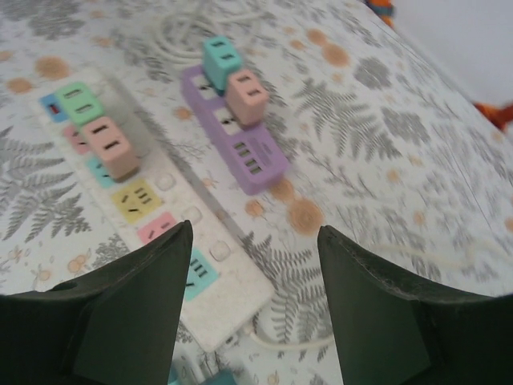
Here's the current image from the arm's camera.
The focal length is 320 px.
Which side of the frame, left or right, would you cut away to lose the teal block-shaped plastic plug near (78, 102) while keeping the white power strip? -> left
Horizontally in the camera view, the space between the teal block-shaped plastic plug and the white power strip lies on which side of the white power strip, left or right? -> left
